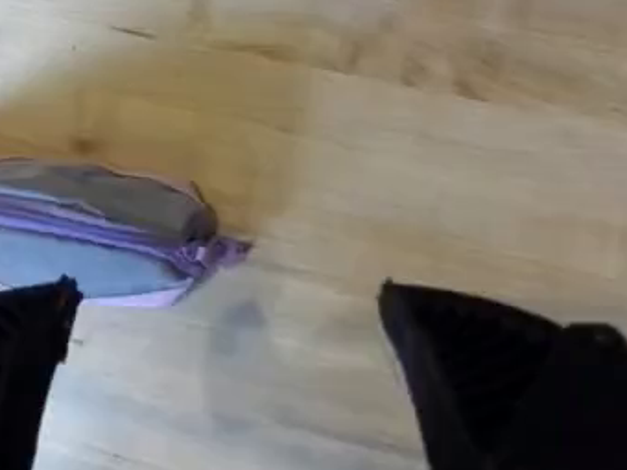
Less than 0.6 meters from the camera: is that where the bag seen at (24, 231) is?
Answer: yes
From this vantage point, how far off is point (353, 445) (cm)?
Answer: 41.6 centimeters
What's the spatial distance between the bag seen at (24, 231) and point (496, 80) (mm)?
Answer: 303 millimeters
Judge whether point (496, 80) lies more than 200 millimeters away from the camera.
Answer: yes
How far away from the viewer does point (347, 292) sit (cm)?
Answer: 42.9 centimeters
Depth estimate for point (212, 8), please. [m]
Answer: 0.456 meters
